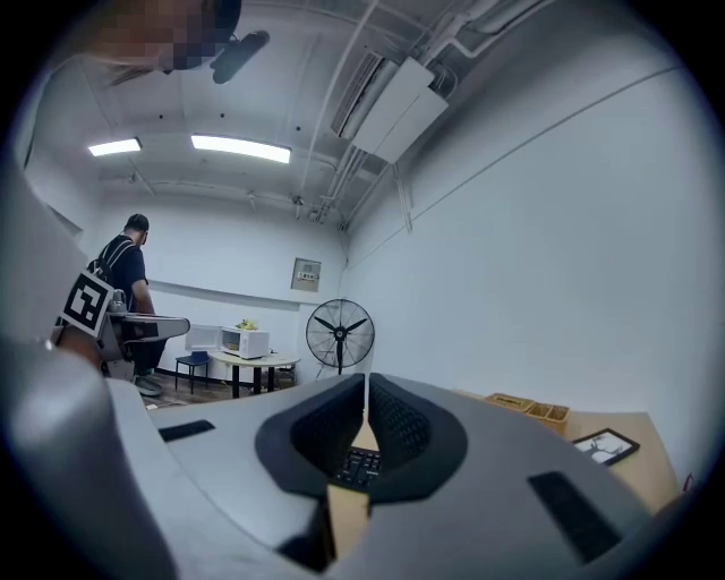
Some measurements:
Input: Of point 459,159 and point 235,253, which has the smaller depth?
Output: point 459,159
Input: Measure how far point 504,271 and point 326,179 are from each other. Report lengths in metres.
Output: ~2.56 m
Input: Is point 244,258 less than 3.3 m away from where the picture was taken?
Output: yes
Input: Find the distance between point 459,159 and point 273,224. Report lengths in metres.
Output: ~2.80 m
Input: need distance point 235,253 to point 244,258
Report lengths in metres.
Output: ~0.18 m
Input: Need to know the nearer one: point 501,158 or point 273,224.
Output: point 501,158
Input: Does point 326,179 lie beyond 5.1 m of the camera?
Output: no
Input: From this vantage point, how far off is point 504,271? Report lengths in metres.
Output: ~0.74 m
